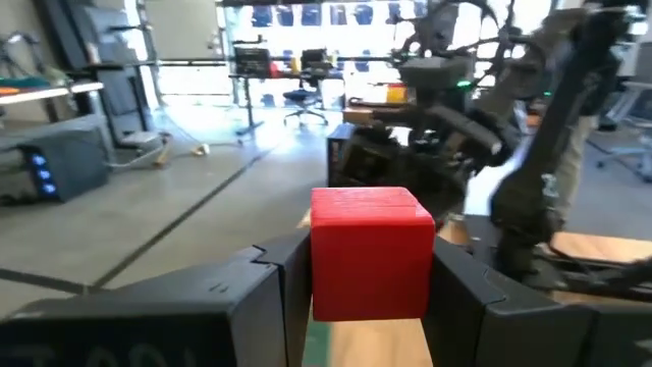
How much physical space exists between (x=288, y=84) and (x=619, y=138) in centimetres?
408.6

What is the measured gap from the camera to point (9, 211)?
257.3cm

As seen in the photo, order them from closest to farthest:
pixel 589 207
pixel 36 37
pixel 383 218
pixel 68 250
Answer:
pixel 383 218
pixel 68 250
pixel 589 207
pixel 36 37

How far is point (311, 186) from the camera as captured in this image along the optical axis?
2928mm

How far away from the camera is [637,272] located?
0.486 m

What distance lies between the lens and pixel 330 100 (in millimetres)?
4558

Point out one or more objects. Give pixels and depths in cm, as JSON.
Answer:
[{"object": "red block", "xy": [372, 250], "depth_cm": 7.8}]

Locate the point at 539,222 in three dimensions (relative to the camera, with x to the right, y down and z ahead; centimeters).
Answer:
(30.6, 5.2, 47.7)

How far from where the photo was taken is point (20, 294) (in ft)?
5.695

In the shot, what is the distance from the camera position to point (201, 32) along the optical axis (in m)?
4.377

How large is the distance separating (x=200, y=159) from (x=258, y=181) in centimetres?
97.0

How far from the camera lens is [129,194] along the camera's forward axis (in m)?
2.827

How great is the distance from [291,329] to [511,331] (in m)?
0.047

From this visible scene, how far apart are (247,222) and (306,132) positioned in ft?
7.832

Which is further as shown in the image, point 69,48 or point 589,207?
point 69,48

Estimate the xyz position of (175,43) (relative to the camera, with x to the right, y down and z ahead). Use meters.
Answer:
(-2.083, -1.945, 4.439)

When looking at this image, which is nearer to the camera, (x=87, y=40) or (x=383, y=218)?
(x=383, y=218)

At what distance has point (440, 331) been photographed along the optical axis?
85 mm
